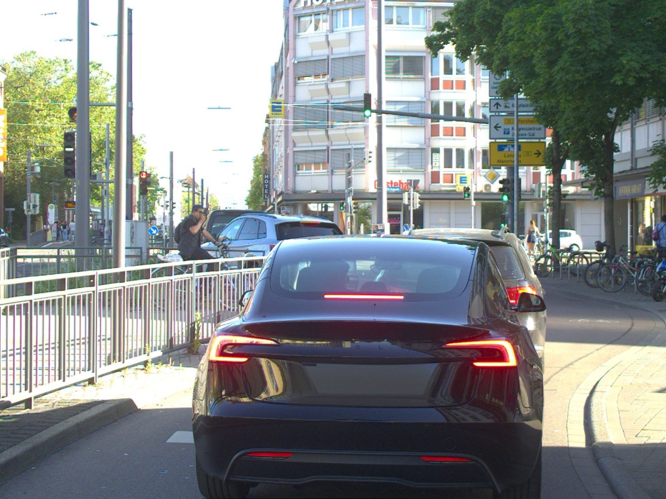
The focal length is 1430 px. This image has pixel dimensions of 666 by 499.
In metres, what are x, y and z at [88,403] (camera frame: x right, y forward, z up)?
(-1.88, 10.92, -1.17)

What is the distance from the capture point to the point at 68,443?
9320 millimetres

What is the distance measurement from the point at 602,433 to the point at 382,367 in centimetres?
405

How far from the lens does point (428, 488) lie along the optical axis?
6.74 metres

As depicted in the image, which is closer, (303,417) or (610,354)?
(303,417)

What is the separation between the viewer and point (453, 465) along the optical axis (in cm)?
683

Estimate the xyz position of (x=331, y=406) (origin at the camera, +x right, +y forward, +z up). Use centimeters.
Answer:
(-1, 686, -75)

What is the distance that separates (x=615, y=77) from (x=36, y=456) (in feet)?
90.8

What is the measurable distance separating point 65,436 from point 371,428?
10.4 feet

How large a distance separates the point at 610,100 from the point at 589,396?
856 inches

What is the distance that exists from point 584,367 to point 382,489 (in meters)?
8.50

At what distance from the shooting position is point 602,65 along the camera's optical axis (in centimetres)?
2801

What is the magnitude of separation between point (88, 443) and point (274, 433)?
3124 mm

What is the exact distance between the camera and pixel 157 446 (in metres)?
9.68

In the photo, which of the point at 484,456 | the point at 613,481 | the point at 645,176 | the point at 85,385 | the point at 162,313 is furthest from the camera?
the point at 645,176

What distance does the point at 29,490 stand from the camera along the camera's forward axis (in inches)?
318

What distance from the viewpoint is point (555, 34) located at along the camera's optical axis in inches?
1115

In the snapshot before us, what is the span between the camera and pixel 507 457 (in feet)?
22.6

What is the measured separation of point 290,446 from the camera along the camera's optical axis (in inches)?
269

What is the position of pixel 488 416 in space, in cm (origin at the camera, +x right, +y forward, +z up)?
(76, 698, -81)

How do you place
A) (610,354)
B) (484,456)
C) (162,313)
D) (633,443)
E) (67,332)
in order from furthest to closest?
(610,354) → (162,313) → (67,332) → (633,443) → (484,456)

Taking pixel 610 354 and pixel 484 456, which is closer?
pixel 484 456

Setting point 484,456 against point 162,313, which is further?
point 162,313
